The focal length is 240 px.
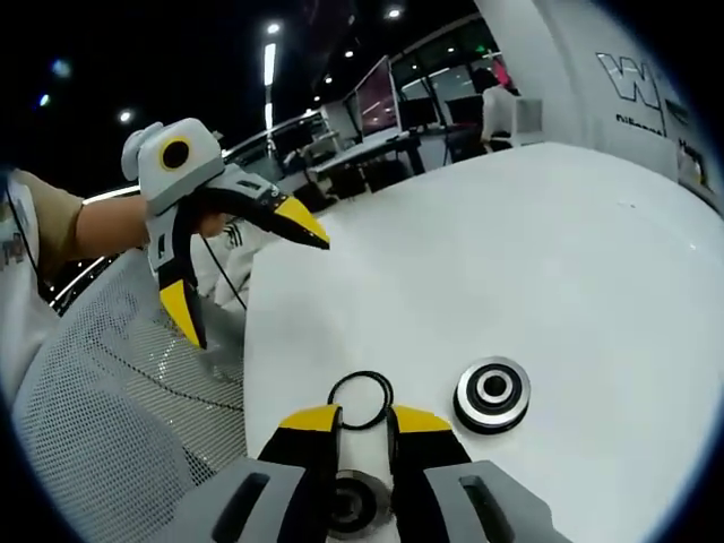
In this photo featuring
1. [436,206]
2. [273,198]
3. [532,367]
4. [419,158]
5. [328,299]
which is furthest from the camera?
[419,158]

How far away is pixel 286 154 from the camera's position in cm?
275.9

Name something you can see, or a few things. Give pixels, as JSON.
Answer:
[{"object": "ring", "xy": [362, 399]}, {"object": "mesh chair", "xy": [126, 419]}]

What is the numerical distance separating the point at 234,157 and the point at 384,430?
4990 mm

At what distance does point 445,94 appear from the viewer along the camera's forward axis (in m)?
2.560

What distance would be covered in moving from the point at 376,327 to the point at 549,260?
0.179 meters

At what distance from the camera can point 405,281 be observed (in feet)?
0.758

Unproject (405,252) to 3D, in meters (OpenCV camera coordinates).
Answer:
(0.047, -0.040, 0.273)

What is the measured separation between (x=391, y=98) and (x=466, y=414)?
64.5cm

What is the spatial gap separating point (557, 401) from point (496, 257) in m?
0.153

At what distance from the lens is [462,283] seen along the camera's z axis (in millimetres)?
201

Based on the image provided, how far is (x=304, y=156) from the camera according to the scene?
289.3 cm

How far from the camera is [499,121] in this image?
47.33 inches

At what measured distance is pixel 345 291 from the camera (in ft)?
0.825

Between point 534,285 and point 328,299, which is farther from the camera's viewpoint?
point 328,299

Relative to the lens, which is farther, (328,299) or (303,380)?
(328,299)

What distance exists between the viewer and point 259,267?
1.320 feet

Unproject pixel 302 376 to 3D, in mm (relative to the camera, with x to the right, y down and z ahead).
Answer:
(-50, 71, 179)
